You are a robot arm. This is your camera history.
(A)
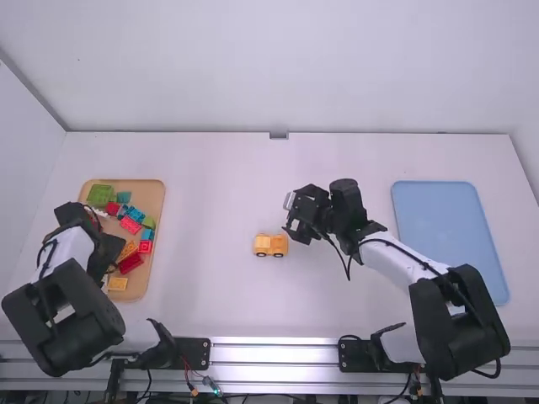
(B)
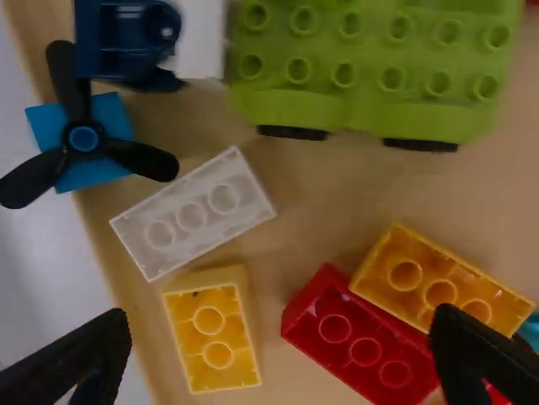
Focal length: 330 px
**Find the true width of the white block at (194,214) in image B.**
1.3 inches

